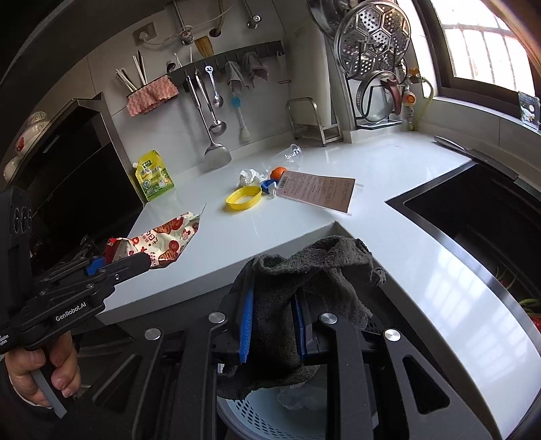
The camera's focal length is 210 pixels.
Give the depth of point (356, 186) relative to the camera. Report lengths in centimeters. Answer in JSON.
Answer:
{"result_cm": 37}
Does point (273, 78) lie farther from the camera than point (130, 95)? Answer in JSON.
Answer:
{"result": true}
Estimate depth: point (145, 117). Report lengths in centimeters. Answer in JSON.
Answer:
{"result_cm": 60}
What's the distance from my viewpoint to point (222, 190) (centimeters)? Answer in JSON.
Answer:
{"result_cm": 55}
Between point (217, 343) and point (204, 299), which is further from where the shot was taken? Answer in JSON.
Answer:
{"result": "point (204, 299)"}
